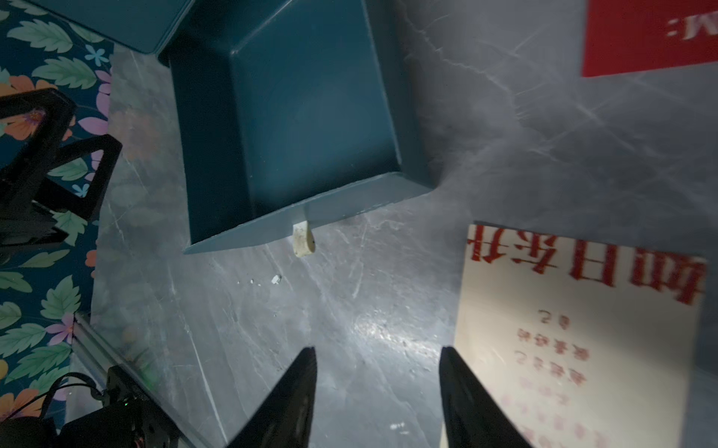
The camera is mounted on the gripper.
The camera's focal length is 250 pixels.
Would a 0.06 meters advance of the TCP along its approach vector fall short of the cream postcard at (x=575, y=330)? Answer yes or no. No.
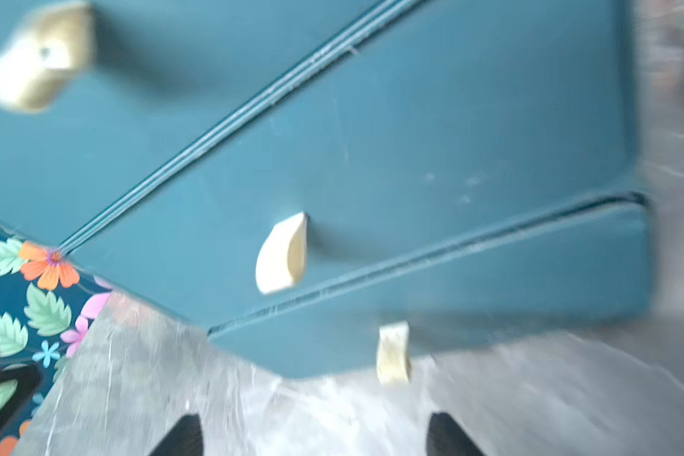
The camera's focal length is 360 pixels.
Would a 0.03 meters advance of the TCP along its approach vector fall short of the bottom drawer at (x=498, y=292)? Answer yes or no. Yes.
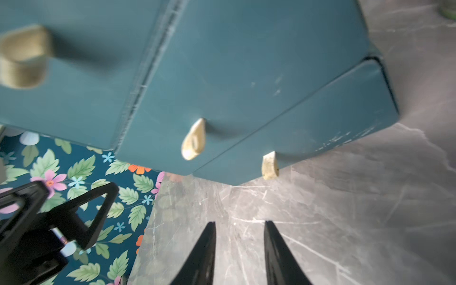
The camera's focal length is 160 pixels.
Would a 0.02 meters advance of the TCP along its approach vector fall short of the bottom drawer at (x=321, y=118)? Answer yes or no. Yes.
